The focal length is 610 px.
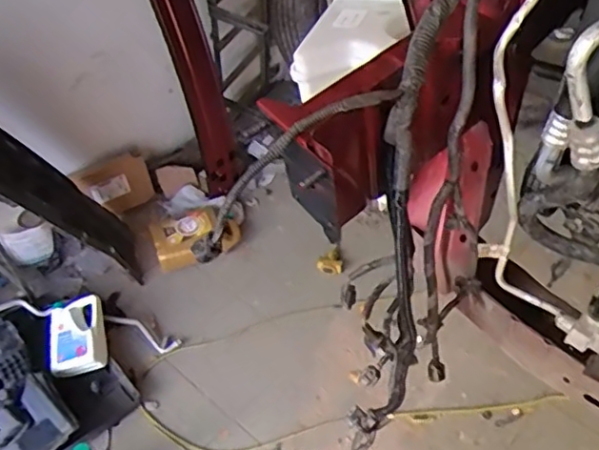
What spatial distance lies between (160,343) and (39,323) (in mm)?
339

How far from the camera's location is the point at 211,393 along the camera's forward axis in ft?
5.521

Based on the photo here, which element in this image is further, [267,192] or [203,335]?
[267,192]

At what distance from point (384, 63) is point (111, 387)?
4.639ft

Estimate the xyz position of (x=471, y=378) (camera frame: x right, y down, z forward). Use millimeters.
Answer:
(490, 437, 1739)

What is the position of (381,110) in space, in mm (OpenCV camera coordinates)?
(65, -92, 489)

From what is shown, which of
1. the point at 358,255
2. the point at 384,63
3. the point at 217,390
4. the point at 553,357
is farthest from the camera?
the point at 358,255

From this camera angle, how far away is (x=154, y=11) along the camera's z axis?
1.827 metres

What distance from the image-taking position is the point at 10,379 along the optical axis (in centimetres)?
160.0

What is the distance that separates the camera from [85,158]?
2257 mm

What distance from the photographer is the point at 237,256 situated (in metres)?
2.138

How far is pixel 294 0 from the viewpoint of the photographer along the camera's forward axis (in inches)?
84.86

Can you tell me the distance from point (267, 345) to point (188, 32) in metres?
1.017

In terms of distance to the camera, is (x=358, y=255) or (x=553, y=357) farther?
(x=358, y=255)

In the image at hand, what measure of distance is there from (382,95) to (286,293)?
167.8 cm

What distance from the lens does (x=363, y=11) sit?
2.195ft

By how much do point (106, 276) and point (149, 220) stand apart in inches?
9.84

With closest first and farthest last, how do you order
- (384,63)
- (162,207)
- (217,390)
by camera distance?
(384,63)
(217,390)
(162,207)

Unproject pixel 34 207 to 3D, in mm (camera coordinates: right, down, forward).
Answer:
(-666, -44, 1539)

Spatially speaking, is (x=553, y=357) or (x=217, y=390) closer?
(x=553, y=357)

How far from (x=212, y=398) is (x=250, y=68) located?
4.147ft

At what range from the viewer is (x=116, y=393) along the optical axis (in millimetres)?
1663

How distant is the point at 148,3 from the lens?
1.770m
